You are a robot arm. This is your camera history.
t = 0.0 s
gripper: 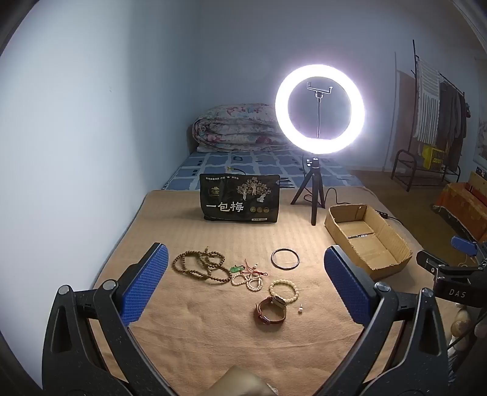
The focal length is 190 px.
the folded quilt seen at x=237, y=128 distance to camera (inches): 48.5
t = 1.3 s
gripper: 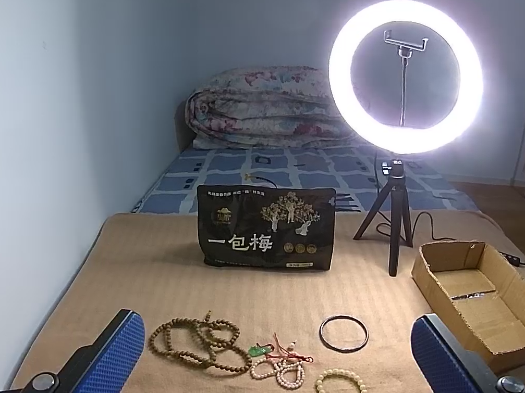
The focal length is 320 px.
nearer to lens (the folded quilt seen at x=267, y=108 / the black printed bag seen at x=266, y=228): black printed bag
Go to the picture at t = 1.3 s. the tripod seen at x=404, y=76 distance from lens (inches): 18.3
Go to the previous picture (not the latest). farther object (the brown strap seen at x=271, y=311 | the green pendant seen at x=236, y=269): green pendant
